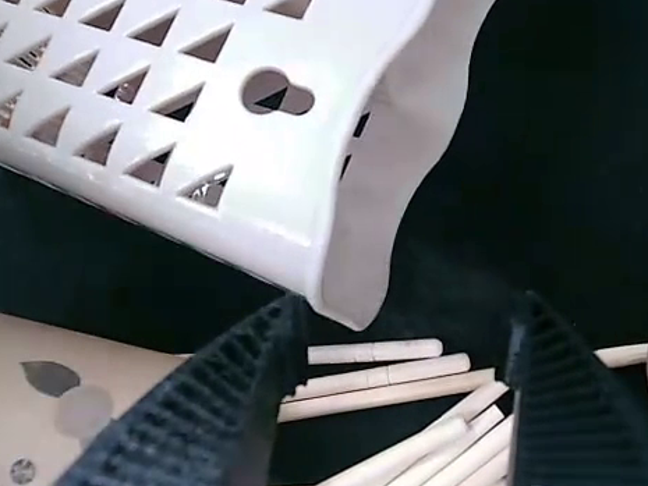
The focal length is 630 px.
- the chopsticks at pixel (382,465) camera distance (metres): 0.182
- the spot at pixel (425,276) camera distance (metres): 0.199
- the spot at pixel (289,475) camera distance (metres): 0.196
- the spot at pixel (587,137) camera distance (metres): 0.196
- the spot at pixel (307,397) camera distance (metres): 0.196
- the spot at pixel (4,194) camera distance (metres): 0.248
